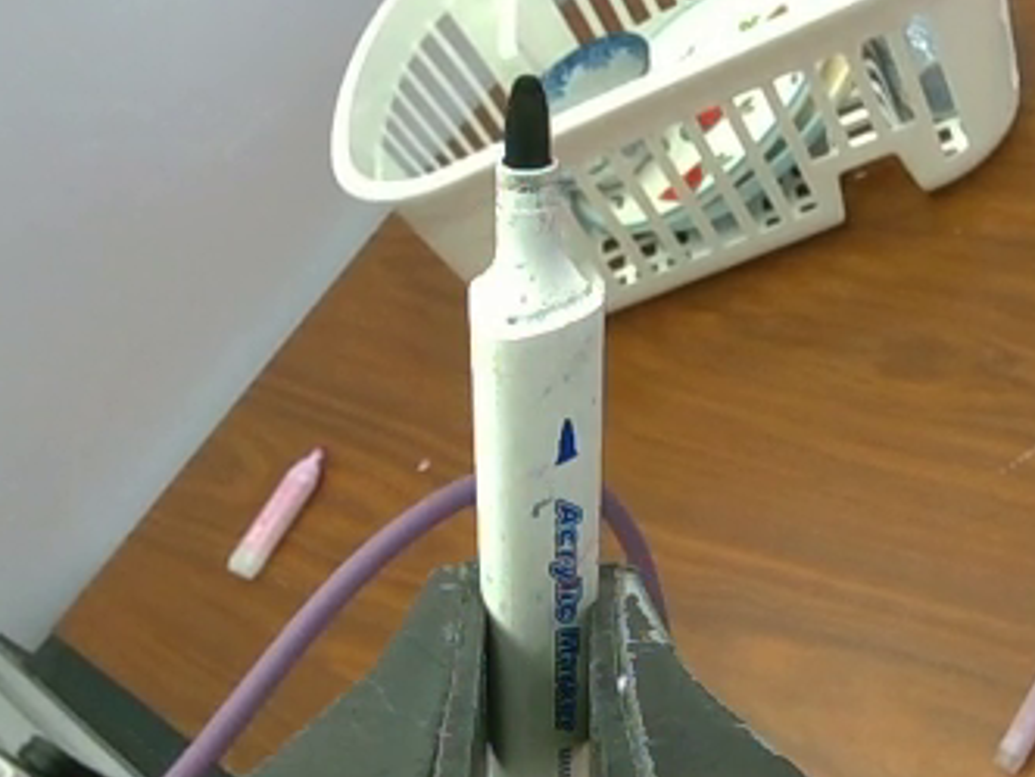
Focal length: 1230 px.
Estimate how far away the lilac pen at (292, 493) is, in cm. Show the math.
Real span ≈ 10.2 cm
Edges: (237, 576), (324, 446)
Apparent span = √((324 - 237)² + (576 - 446)²) = 156 px
Distance = focal length × real span / apparent span = 1230 × 10.2 / 156 = 80.4 cm
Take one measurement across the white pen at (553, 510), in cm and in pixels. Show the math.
Real span ≈ 1.2 cm
Edges: (478, 510), (596, 510)
Apparent span = 596 - 478 = 118 px
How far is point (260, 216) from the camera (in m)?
0.943
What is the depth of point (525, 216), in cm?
10.9
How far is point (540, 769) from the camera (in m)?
0.138
